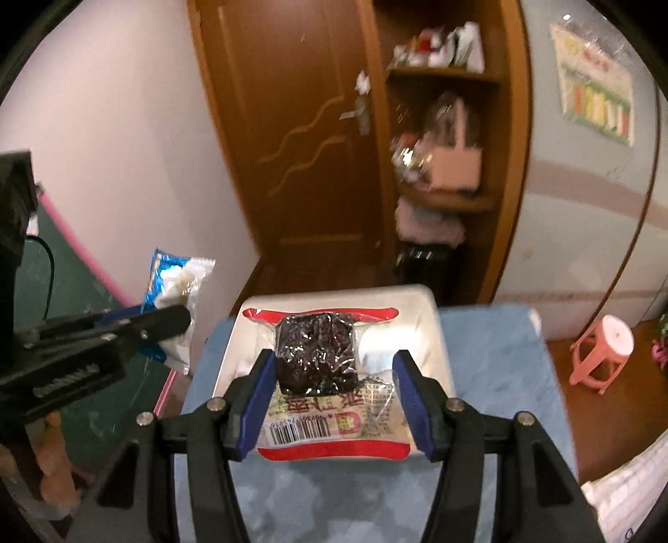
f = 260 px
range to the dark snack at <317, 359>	12 cm.
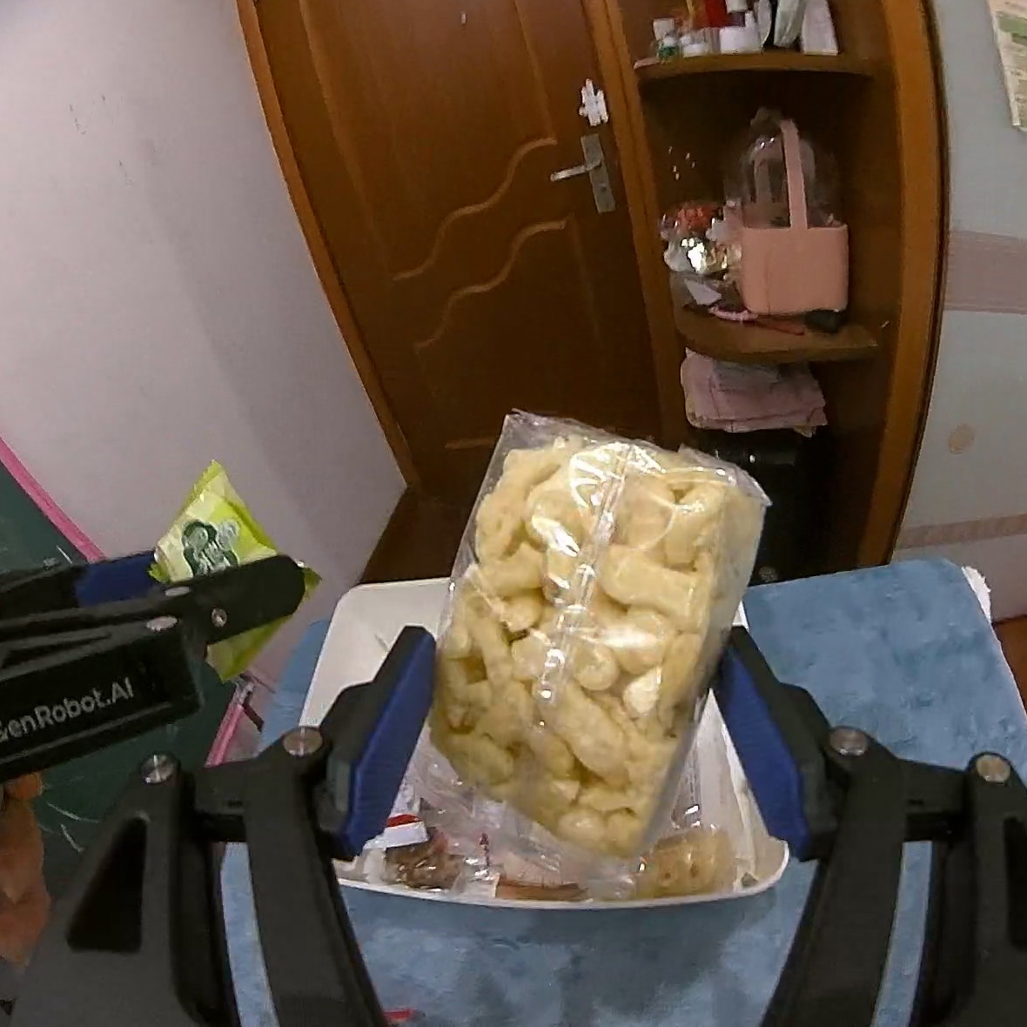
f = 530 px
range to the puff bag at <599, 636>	10 cm.
